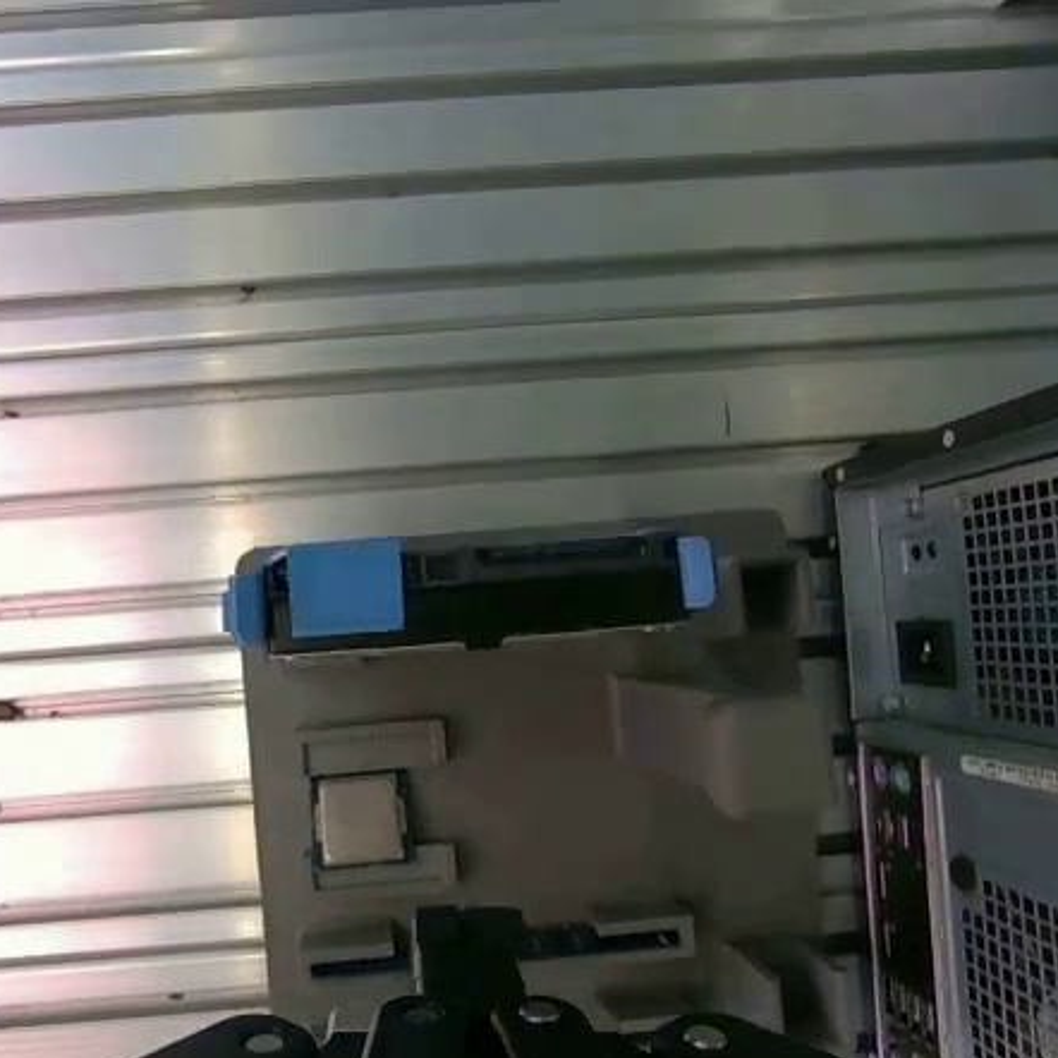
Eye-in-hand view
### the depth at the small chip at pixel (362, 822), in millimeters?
358 millimeters

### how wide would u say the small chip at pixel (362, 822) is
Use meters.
0.032 meters

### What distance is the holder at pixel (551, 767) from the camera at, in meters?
0.370 meters

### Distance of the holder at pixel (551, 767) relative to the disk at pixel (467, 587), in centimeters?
16.8 centimeters

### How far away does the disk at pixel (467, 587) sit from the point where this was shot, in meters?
0.223 meters

